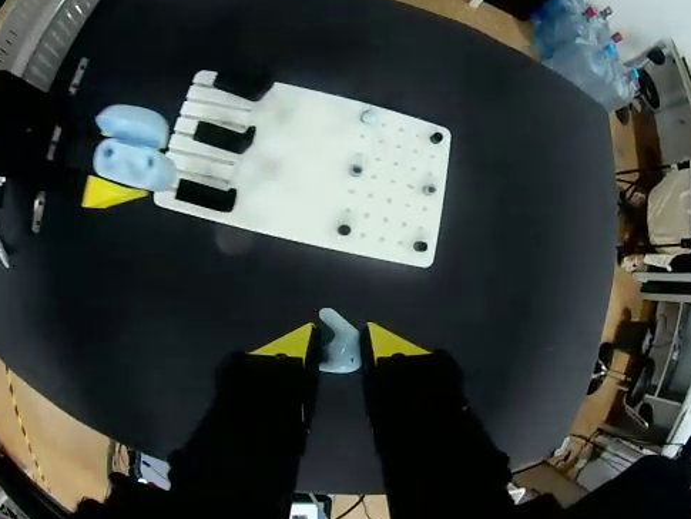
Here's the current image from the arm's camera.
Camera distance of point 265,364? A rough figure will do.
~8 cm
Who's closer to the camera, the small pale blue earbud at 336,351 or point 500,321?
The small pale blue earbud at 336,351
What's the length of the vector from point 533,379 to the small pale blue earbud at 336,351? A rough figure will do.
~39 cm
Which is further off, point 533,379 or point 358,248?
Point 533,379
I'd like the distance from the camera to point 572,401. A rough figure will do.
~37 cm
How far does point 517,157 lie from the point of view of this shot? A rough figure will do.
~33 cm
